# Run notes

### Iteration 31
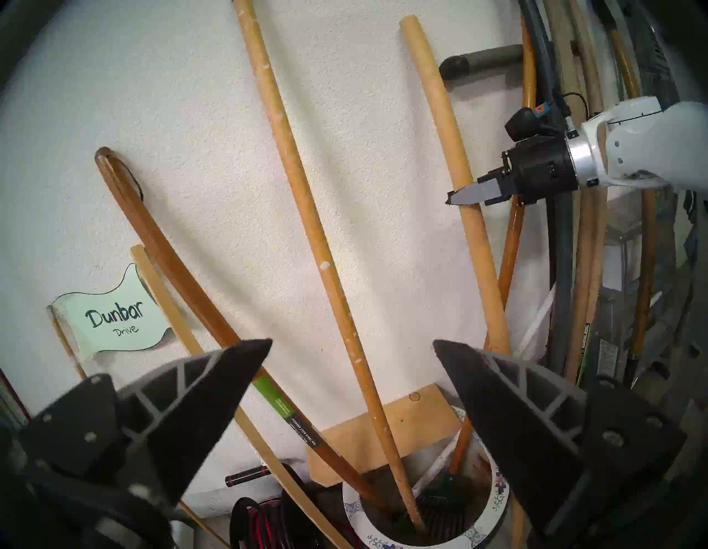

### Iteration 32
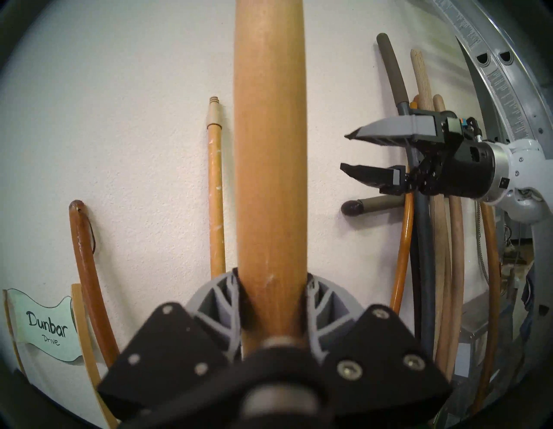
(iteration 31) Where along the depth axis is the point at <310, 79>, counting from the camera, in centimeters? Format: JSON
{"estimate_cm": 37}
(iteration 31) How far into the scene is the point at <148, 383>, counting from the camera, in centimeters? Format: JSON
{"estimate_cm": 7}
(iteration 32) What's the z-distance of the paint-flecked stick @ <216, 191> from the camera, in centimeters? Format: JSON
{"estimate_cm": 35}
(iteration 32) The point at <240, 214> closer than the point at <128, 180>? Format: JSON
{"estimate": true}
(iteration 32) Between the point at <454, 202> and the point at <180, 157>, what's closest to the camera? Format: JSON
{"estimate": "point at <180, 157>"}
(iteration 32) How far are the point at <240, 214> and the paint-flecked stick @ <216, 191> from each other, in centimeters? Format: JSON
{"estimate_cm": 26}
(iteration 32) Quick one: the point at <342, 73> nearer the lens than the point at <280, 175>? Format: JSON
{"estimate": false}
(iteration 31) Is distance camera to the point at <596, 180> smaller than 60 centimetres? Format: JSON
{"estimate": true}
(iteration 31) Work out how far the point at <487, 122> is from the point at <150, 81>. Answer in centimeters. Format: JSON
{"estimate_cm": 56}
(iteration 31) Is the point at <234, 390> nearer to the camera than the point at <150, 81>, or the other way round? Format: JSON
{"estimate": "point at <234, 390>"}
